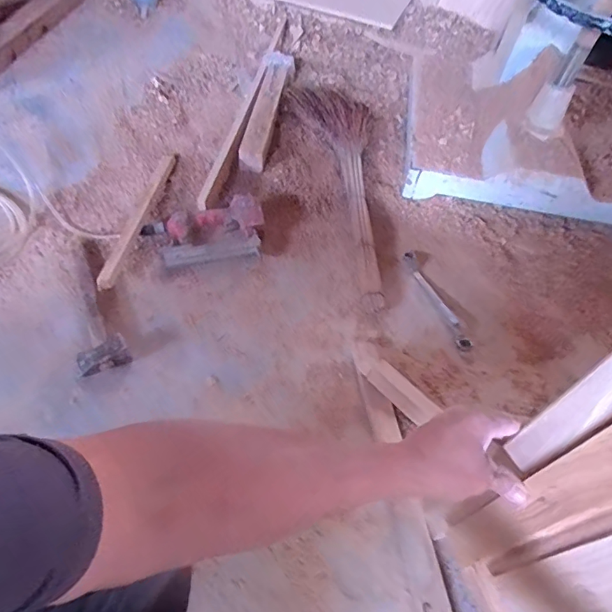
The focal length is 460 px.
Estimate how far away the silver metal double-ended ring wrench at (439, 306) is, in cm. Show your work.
Edge pixels: (407, 251), (468, 350)
Physical span across the view ≈ 24.4 cm
Span in the image = √((468 − 407)² + (350 − 251)²) = 116 px
Distance = focal length × physical span / span in the image = 460 × 24.4 / 116 = 96.8 cm
